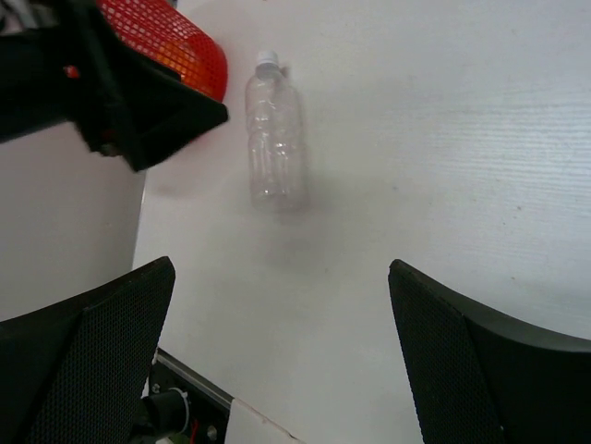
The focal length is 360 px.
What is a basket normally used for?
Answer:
Holding or carrying things
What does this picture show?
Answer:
A clear plastic bottle lies on a white surface near a red mesh basket, with black gripper parts at the edges of the view.
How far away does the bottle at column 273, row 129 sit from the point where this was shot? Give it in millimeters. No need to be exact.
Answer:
483mm.
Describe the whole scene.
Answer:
A pale tabletop fills most of the view, with a transparent bottle with a white cap on it and a red mesh basket in the upper left corner. A black robot part reaches in from the left, and two dark gripper fingers show at the bottom corners. Some dark equipment is visible below the edge of the table.
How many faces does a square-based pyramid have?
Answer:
A square-based pyramid has five faces.
